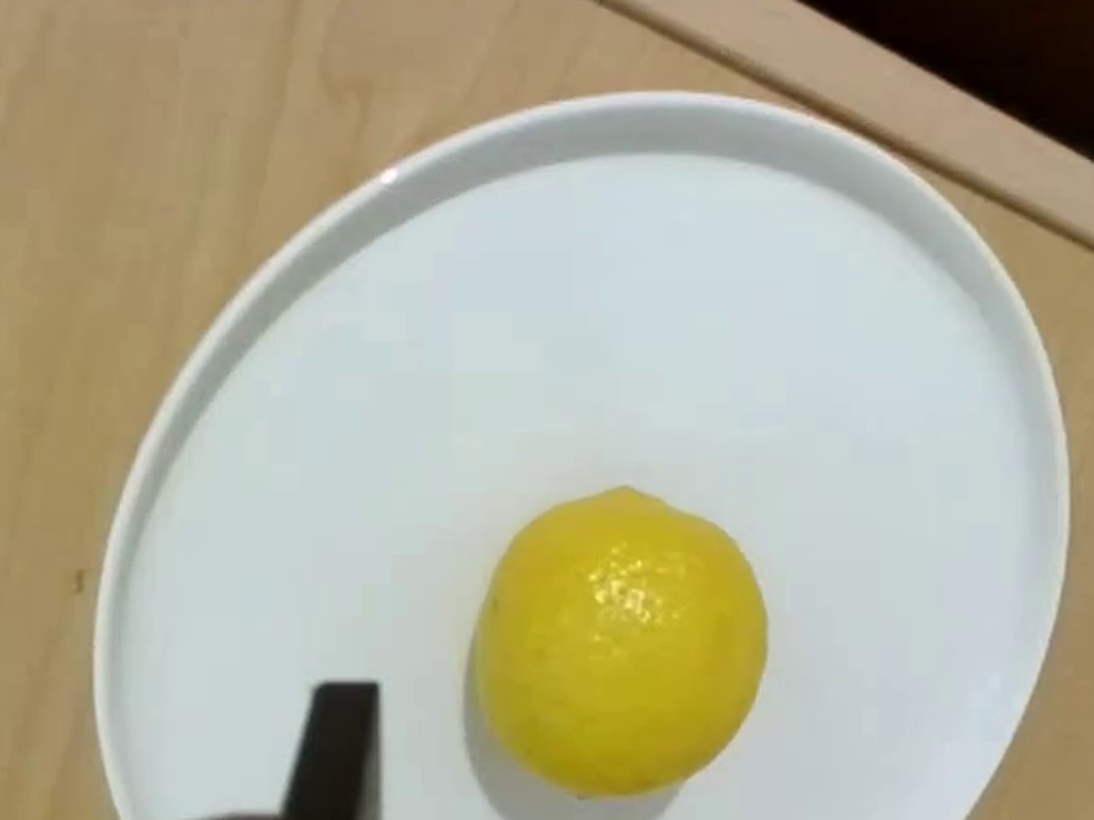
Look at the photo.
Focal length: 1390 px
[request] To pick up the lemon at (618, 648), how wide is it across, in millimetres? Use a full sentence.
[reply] Measured across, the lemon at (618, 648) comes to 65 millimetres.
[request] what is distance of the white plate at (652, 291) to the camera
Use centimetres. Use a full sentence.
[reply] From the viewpoint of this photo, the white plate at (652, 291) is 33.0 centimetres away.
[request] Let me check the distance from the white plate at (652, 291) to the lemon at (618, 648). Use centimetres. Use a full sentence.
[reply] The real-world distance between the white plate at (652, 291) and the lemon at (618, 648) is approximately 8.7 centimetres.
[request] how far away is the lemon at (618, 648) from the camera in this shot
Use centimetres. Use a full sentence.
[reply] The distance from the camera to the lemon at (618, 648) is 30.7 centimetres.
